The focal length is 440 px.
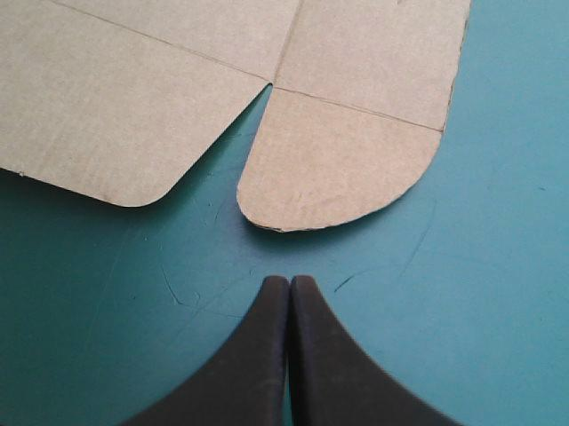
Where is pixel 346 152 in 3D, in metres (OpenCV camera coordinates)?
(0.033, -0.021, 0.230)

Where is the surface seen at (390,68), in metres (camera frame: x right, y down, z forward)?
(0.060, -0.070, 0.249)

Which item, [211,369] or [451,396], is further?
[451,396]

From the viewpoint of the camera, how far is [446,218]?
22.3cm

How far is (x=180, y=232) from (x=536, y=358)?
0.177 meters

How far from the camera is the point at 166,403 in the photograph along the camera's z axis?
6.4 cm

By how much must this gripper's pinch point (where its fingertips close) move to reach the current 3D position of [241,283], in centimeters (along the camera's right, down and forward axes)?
(-2.2, 1.2, 8.8)

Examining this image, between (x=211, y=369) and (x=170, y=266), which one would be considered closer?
(x=211, y=369)

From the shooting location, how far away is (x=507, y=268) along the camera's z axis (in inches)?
8.49

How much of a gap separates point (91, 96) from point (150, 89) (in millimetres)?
31

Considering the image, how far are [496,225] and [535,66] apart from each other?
101 millimetres

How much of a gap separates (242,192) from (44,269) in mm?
100

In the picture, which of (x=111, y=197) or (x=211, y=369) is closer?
(x=211, y=369)

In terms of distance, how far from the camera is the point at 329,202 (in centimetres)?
21.6

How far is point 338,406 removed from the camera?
6.4 cm

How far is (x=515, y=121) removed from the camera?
0.241 metres

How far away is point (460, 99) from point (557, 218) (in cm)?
7.9

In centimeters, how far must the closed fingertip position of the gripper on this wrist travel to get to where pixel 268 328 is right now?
3.4

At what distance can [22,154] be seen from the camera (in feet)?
0.719

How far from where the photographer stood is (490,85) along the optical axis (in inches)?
9.76

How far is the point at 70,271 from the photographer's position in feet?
0.691

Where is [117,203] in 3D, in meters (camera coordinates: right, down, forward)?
(-0.079, 0.005, 0.210)

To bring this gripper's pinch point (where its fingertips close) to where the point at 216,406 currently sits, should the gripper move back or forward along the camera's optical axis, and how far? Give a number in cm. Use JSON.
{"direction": "back", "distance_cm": 5.9}

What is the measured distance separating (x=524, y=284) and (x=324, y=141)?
120 mm

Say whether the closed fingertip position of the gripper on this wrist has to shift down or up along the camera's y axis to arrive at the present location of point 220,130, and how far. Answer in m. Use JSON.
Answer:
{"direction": "up", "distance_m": 0.065}
